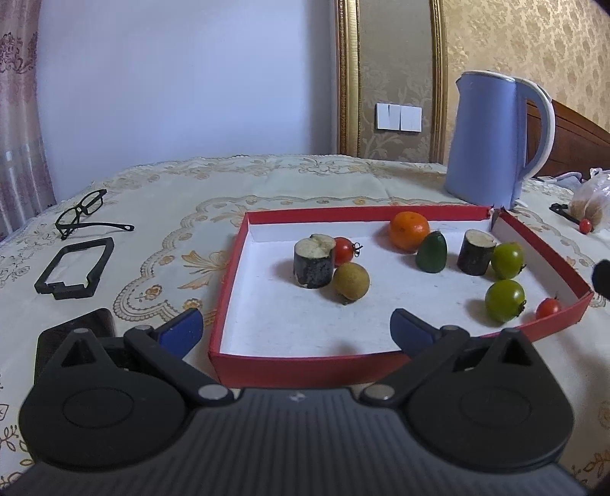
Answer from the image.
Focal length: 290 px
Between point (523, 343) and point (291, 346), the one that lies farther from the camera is point (291, 346).
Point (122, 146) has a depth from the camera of 88.8 centimetres.
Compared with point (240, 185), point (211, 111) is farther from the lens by 39.4 centimetres.
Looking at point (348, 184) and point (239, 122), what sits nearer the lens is point (348, 184).
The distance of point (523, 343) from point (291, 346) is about 14.3 centimetres.
